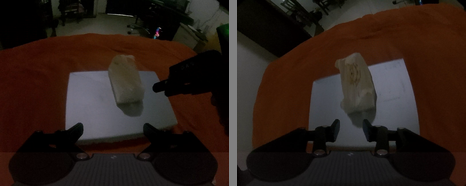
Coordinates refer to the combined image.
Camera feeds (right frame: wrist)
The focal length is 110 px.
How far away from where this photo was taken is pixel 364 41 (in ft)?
1.30

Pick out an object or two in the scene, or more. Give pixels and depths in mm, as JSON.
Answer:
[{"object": "unreadably labelled pale packet", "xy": [358, 91], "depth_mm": 235}]

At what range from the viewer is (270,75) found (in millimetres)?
752

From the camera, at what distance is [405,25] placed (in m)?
0.33

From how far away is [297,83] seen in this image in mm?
504

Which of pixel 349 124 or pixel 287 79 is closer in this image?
pixel 349 124

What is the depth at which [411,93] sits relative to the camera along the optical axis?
23.7 cm

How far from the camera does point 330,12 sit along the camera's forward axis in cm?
178.3

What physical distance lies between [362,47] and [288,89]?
1.488 feet

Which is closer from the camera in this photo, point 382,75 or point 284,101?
point 382,75

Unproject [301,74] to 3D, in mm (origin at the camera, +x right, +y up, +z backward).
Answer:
(-274, 119, -511)

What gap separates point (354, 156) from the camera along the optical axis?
2.11 inches

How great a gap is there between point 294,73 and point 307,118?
1.037 ft

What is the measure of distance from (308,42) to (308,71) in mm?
254

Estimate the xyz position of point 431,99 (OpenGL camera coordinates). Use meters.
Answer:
(0.219, -0.007, -0.240)

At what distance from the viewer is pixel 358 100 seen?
23.1cm

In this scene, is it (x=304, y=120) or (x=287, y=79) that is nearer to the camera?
(x=304, y=120)

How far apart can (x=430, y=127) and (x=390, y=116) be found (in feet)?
0.40
